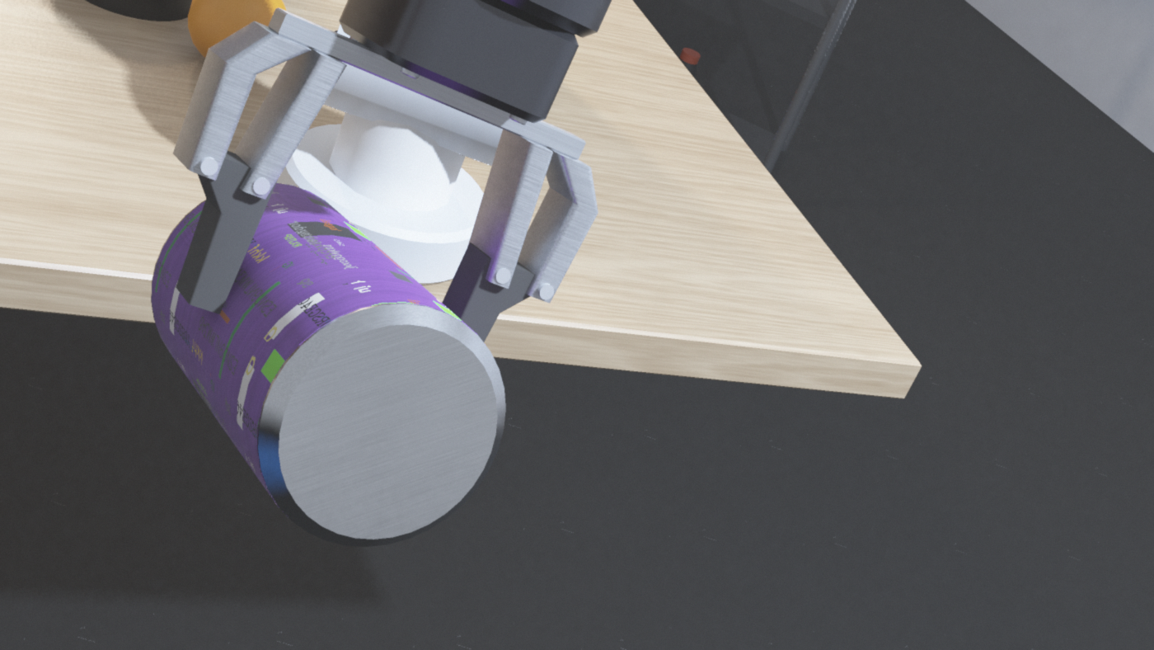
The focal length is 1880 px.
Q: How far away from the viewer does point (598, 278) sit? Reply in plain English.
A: In camera coordinates, point (598, 278) has a depth of 45.3 inches.
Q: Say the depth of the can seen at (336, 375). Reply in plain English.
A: In camera coordinates, the can seen at (336, 375) has a depth of 18.1 inches.
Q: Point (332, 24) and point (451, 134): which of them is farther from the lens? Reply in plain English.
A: Checking point (332, 24) against point (451, 134), the farther from the camera turns out to be point (332, 24).
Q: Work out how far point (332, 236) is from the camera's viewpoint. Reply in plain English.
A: Point (332, 236) is at a depth of 20.3 inches.
